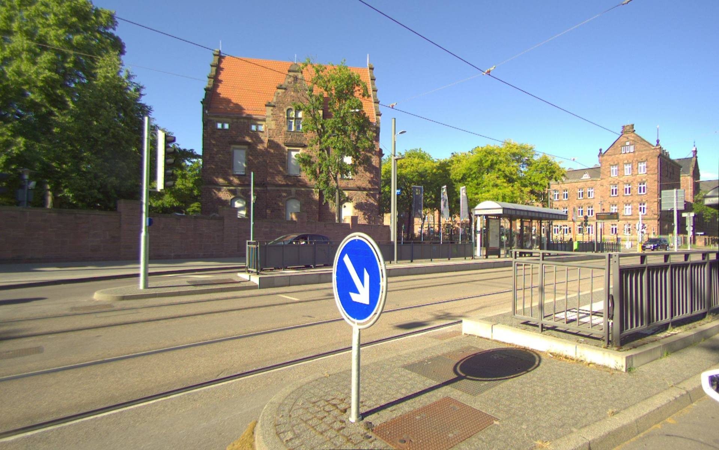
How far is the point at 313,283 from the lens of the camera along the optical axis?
1073 cm

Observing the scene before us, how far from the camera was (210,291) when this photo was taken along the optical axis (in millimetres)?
9173

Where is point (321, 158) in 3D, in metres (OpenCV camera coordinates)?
(-3.38, -5.54, 30.86)

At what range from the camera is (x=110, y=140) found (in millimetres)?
18065

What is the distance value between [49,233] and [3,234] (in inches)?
52.4

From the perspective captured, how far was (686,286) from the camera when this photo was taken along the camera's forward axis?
5.27 m

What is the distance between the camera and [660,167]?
73227 mm

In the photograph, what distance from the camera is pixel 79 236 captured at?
15.6 metres

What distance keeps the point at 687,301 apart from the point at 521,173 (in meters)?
43.1

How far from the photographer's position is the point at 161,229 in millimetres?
17953

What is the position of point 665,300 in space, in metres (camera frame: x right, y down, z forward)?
(4.00, 0.92, 4.87)

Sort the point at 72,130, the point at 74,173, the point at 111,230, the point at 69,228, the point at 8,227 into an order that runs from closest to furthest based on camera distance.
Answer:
the point at 8,227, the point at 69,228, the point at 111,230, the point at 74,173, the point at 72,130

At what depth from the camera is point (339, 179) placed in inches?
1493

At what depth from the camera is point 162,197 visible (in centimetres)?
2559

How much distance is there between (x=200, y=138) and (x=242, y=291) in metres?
30.9

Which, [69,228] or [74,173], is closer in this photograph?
[69,228]

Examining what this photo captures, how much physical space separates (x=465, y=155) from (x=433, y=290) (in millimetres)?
46539

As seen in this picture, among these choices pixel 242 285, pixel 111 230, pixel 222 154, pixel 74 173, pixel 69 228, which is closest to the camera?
pixel 242 285

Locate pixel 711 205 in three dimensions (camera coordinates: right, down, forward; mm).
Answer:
(14365, -863, 15150)

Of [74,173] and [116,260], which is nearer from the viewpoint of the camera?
[116,260]

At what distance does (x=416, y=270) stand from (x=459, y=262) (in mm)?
2840

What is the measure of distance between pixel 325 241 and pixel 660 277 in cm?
1070
